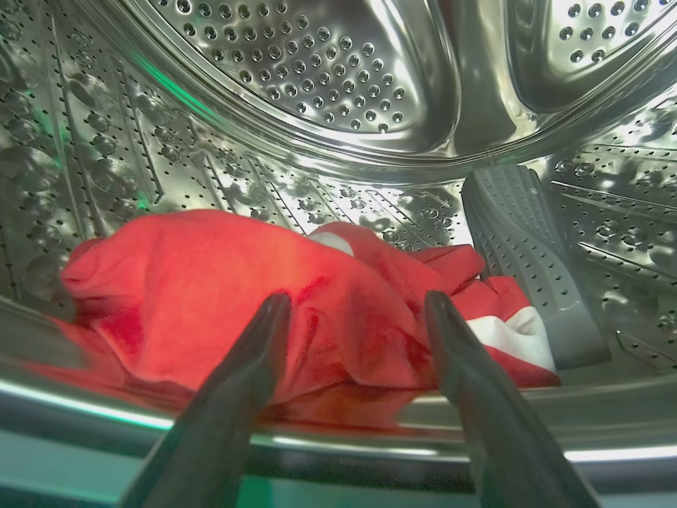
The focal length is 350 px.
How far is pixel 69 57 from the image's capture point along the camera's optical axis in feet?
0.750

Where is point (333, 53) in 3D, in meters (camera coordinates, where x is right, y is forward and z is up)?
(-0.004, 0.277, 0.159)

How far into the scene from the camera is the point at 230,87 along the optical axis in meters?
0.298

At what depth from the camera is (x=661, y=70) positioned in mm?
221

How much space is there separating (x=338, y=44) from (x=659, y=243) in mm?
259

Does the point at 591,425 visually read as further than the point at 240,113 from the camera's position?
No

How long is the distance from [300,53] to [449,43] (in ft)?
0.382

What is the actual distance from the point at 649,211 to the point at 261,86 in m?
0.301

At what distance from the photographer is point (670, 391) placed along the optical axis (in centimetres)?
8.6

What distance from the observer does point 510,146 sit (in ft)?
0.974

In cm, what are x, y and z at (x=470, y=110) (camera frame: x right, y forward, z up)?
(11.4, 29.3, 12.4)

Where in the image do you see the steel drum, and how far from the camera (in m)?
(300, 77), 0.292 m

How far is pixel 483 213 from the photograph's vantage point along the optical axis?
0.781ft

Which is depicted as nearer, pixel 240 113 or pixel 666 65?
pixel 666 65

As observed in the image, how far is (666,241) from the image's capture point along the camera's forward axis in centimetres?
18.3

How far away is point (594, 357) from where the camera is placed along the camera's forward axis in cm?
16.2

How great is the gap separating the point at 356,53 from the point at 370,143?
7.5 cm

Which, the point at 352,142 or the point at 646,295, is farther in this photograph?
the point at 352,142
